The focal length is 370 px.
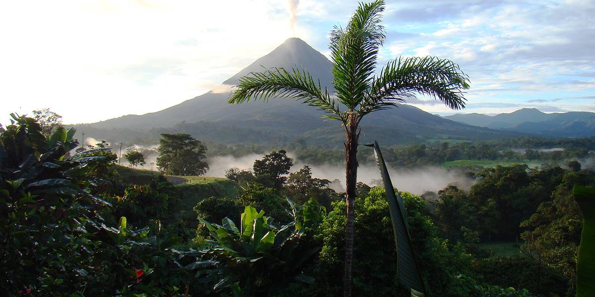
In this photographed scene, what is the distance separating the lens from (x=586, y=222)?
1.00 metres

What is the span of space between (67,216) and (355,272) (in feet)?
13.0

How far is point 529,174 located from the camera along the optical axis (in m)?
32.0

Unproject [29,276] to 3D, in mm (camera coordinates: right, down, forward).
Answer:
(-2516, 1205, 3441)

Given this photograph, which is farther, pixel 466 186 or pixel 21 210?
pixel 466 186

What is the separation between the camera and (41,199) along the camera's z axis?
4.51 metres

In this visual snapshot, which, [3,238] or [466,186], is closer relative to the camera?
[3,238]

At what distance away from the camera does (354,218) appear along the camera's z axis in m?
5.84

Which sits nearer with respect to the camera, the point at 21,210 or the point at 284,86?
the point at 21,210

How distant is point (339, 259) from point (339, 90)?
268 centimetres

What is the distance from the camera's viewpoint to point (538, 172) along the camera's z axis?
29719 millimetres

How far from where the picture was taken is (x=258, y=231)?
20.2ft

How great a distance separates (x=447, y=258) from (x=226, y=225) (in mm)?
4098

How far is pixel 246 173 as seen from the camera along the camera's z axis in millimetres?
33375

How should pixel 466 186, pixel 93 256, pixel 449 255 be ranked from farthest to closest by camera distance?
pixel 466 186 → pixel 449 255 → pixel 93 256

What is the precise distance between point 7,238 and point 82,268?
898 mm

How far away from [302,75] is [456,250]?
7583 mm

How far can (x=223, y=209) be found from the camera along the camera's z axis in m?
13.0

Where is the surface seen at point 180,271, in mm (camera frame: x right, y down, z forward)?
(-1827, 1921, 5727)

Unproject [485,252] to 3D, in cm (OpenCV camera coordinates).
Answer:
(1001, 554, 1952)

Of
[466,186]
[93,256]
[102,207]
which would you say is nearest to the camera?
[93,256]

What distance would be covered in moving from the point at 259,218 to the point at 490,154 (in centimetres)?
8096

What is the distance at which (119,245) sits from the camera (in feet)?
14.2
